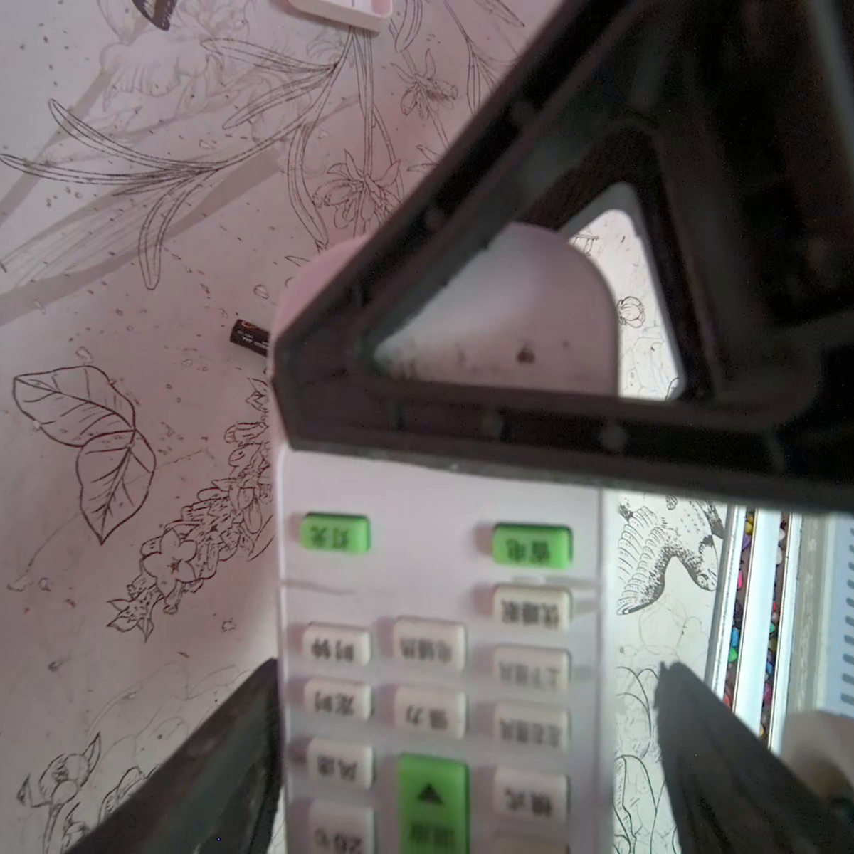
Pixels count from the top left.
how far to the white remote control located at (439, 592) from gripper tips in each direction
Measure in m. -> left 0.005 m / up 0.031 m / back 0.005 m
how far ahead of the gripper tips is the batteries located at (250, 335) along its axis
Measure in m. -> 0.144 m
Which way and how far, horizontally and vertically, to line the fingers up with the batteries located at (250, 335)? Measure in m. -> left 0.095 m / up 0.023 m
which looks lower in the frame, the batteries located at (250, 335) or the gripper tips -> the gripper tips
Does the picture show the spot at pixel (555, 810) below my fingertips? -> yes
